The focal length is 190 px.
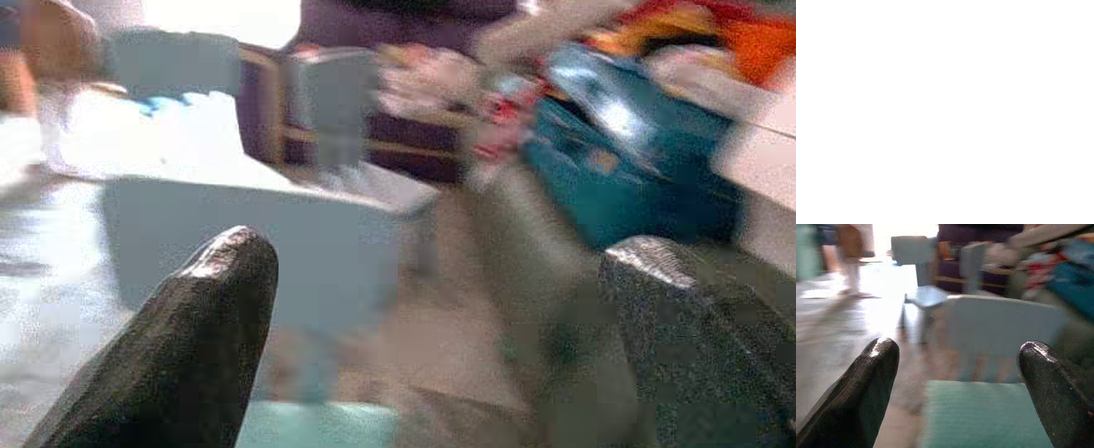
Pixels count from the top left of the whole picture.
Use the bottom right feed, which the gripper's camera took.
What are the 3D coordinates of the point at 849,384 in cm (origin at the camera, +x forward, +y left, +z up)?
(6.2, 3.2, -1.6)

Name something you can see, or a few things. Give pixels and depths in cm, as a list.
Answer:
- pillow (982, 418): 49.0 cm

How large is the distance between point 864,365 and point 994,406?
1.676 feet

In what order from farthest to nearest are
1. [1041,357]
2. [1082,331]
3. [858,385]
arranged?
1. [1082,331]
2. [1041,357]
3. [858,385]

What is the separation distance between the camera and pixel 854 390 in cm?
6.0

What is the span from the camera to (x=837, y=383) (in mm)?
63

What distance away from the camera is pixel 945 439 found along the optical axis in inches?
17.25

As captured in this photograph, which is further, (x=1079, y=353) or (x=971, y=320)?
(x=1079, y=353)

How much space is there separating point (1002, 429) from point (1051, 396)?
46.5 cm

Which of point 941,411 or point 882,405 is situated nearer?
point 882,405

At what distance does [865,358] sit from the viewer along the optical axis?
0.250 feet

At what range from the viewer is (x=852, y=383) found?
0.062 m

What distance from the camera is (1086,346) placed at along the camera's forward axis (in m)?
0.814

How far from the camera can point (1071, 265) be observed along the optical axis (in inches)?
39.23

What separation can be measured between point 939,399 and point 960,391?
6.5 centimetres

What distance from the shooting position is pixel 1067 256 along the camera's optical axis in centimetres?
103.5

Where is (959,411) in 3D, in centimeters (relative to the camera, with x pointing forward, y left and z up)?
(49.5, -3.2, -19.8)
